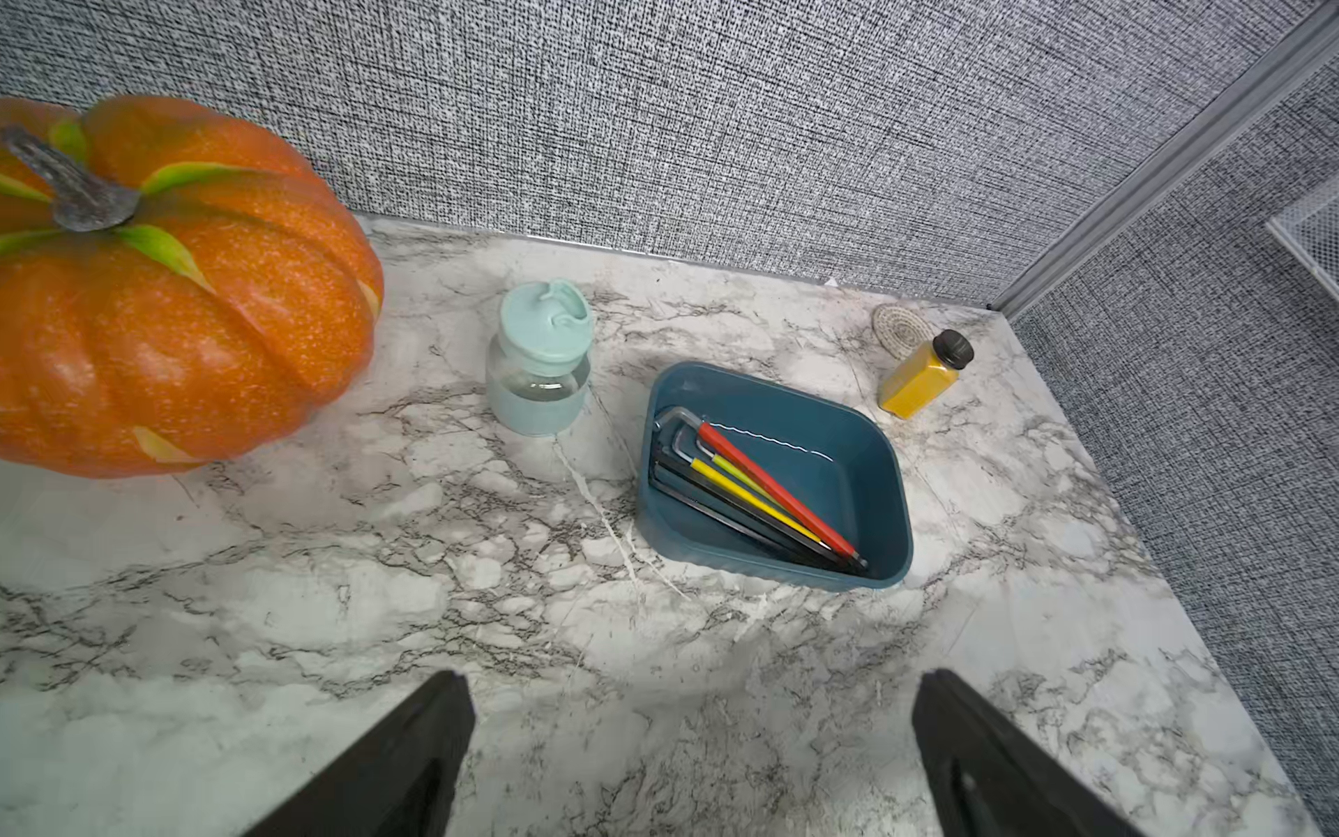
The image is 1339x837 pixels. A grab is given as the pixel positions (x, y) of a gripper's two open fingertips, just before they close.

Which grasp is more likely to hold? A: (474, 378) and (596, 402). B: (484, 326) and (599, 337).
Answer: B

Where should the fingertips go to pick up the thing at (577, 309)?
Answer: [[482, 335], [600, 360]]

